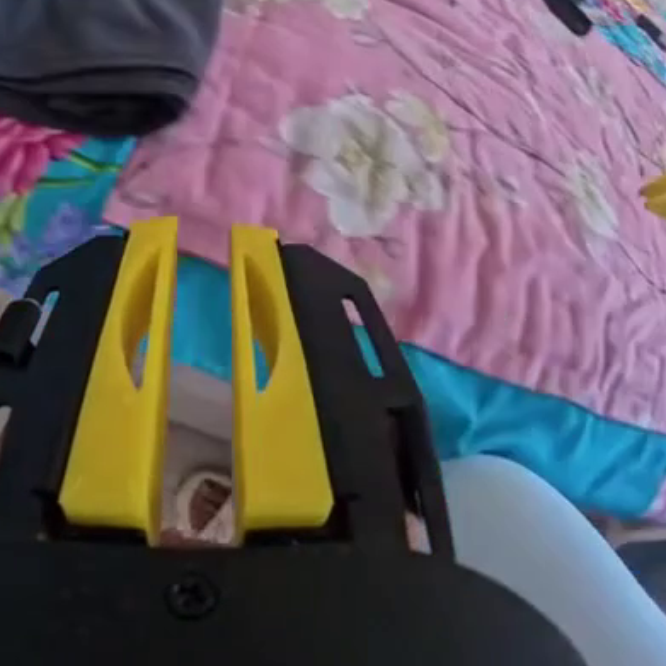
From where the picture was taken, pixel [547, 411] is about 38.2 cm away.
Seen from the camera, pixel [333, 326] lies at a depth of 9.5 cm.
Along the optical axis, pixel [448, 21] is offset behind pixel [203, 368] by 16.7 cm.
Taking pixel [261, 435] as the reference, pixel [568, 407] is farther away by 31.3 cm.
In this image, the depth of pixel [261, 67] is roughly 31.6 cm.
